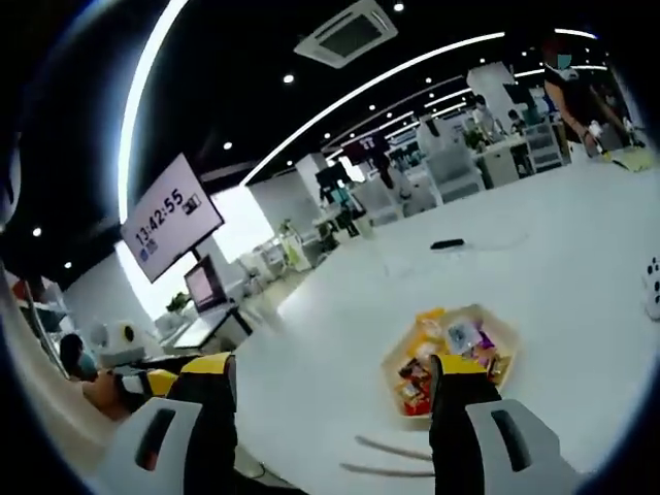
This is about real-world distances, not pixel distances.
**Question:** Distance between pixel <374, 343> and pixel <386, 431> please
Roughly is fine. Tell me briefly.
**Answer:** About 205 mm.

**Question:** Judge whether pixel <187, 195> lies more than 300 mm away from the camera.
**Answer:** Yes

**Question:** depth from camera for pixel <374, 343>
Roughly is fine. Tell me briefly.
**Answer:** 419 mm.

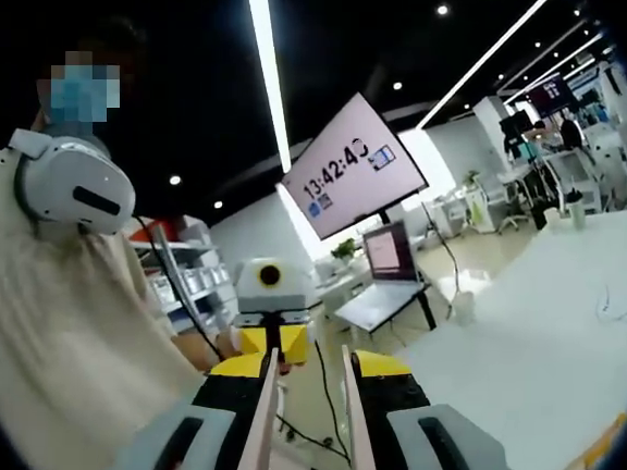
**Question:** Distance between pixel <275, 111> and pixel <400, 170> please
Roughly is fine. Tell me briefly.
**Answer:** About 1956 mm.

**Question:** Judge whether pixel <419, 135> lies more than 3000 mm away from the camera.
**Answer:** Yes

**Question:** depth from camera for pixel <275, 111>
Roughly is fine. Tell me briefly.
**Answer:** 2131 mm.

